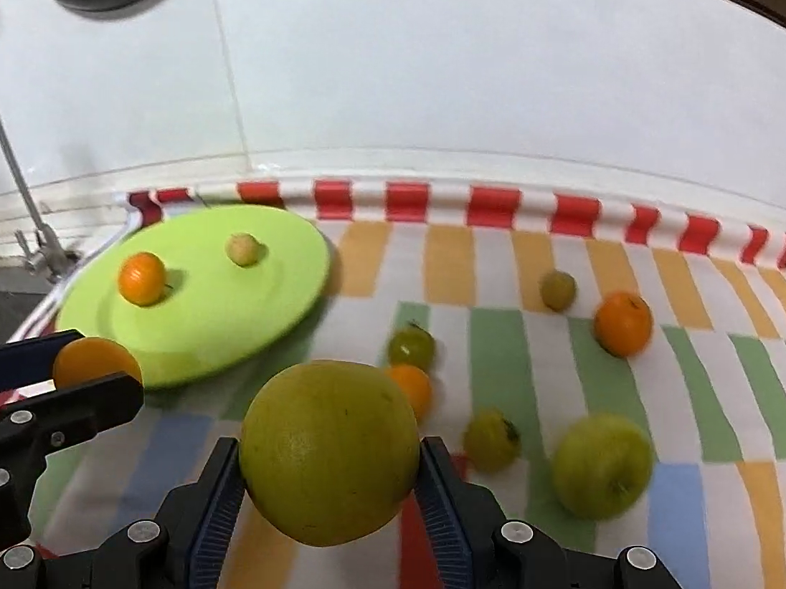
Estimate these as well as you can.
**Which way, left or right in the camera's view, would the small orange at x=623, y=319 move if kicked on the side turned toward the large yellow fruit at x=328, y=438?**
right

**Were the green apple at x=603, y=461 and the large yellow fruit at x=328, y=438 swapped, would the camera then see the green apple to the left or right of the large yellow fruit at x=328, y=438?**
left

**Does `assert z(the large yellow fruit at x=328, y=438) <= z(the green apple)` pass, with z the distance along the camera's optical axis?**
yes

